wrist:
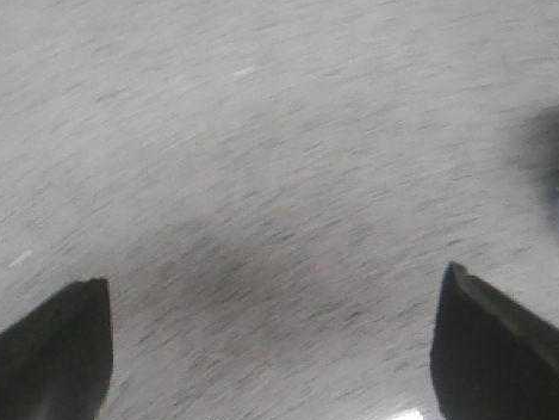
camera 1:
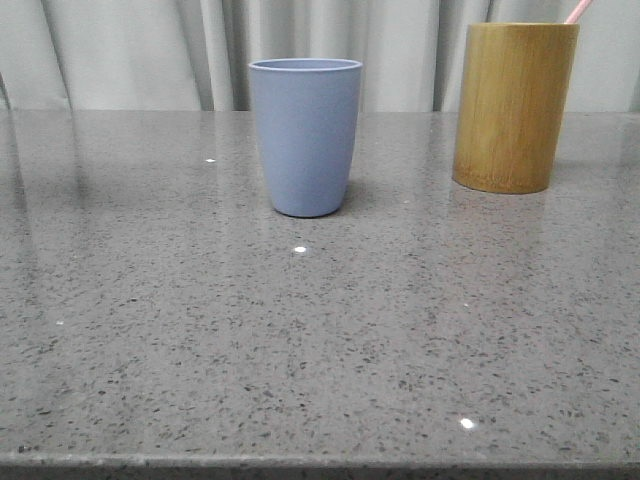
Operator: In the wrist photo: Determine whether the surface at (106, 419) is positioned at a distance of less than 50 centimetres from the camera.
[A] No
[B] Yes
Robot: B
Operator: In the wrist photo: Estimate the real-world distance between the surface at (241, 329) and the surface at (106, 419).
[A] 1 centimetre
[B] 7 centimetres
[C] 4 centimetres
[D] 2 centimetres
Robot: B
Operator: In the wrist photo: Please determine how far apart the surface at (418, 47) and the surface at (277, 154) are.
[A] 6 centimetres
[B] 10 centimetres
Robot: B
